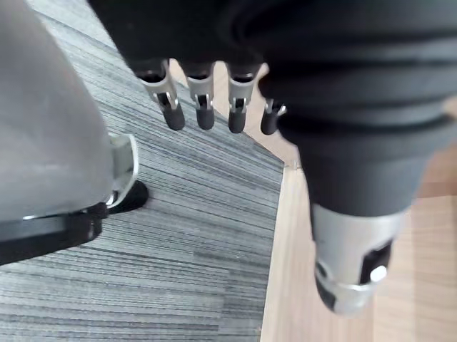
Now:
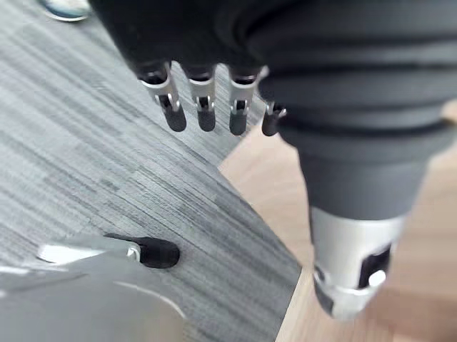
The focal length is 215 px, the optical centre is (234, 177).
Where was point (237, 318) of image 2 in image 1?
[230, 233]
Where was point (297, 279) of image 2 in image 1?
[280, 182]
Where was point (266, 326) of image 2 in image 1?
[261, 232]
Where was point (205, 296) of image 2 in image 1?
[189, 221]
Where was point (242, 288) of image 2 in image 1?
[227, 203]
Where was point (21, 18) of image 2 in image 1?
out of view
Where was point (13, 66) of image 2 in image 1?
out of view
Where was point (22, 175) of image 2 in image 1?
out of view
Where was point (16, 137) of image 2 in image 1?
out of view
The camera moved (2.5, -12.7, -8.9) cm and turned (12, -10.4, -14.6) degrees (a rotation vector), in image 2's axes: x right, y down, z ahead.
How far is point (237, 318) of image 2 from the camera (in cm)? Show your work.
In image 1: (230, 233)
Lens distortion: small
Without the rotation = (230, 233) rotated by (-12, 10.4, 14.6) degrees = (249, 287)
Shift in y = 287 - 318 = -31 px
Pixels from centre = 287 - 177 = 110 px
Depth = (focal length * move down - pixels from centre * move ahead) / shift = (215 * (-12.7) - 110 * (-8.9)) / (-31) = (-2730.5 - (-979)) / (-31) = -1751.5 / (-31) = 56.5 cm
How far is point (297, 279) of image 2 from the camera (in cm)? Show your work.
In image 1: (280, 182)
Lens distortion: small
Without the rotation = (280, 182) rotated by (-12, 10.4, 14.6) degrees = (316, 247)
Shift in y = 247 - 279 = -32 px
Pixels from centre = 247 - 177 = 70 px
Depth = (focal length * move down - pixels from centre * move ahead) / shift = (215 * (-12.7) - 70 * (-8.9)) / (-32) = (-2730.5 - (-623)) / (-32) = -2107.5 / (-32) = 65.9 cm
